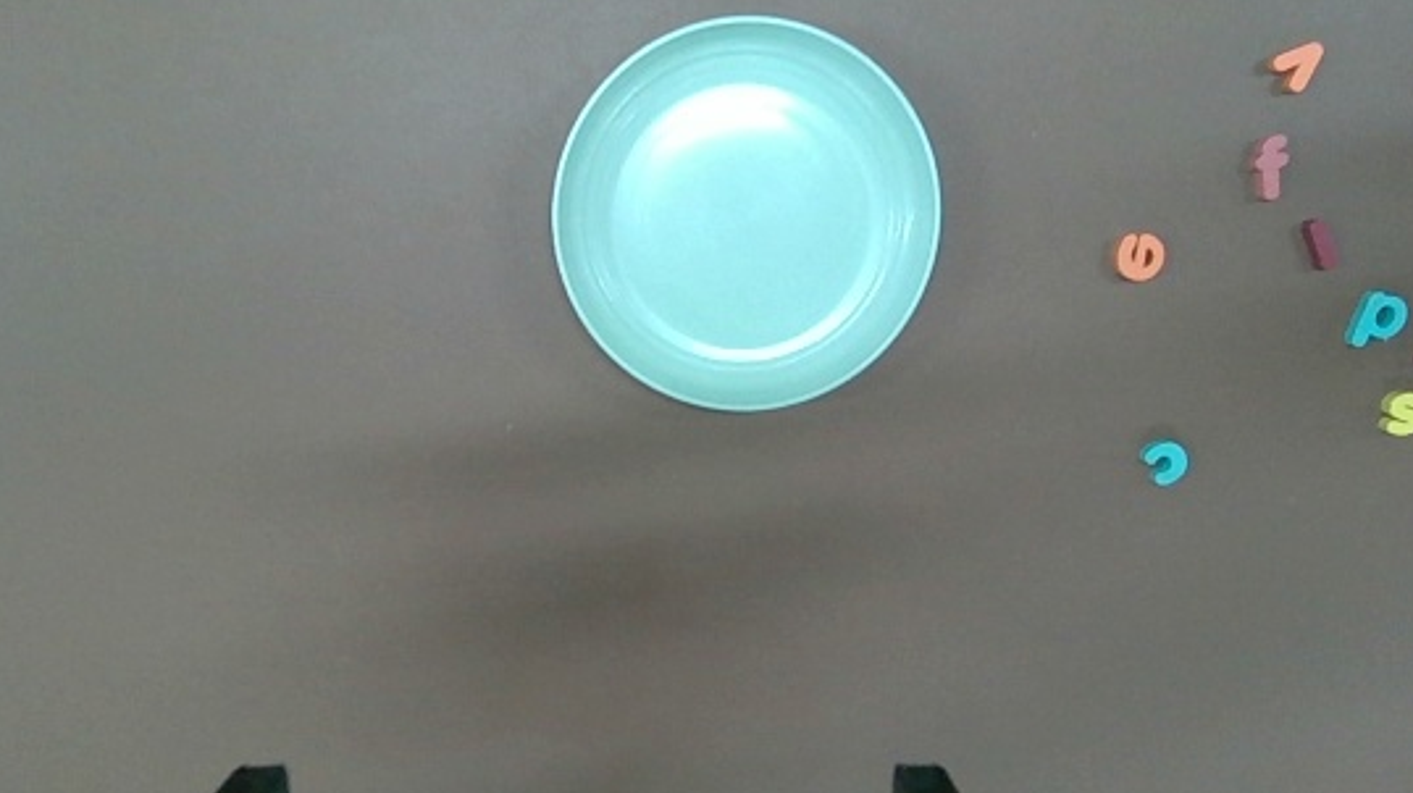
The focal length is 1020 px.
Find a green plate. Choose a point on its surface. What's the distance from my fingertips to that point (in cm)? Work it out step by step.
Where the fingertips would meet: at (595, 787), depth ≈ 16.4 cm
Green plate: at (749, 216), depth ≈ 53.4 cm
Forward = object depth − fingertip depth = 53.4 − 16.4 = 37.0 cm
Right of the fingertips ≈ 5.8 cm
Down from the fingertips ≈ -16.0 cm
Total distance = √(forward² + right² + down²) = √(37.0² + 5.8² + (-16.0)²) = 40.7 cm
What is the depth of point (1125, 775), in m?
0.613
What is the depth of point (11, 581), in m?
0.572
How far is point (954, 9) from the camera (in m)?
0.521
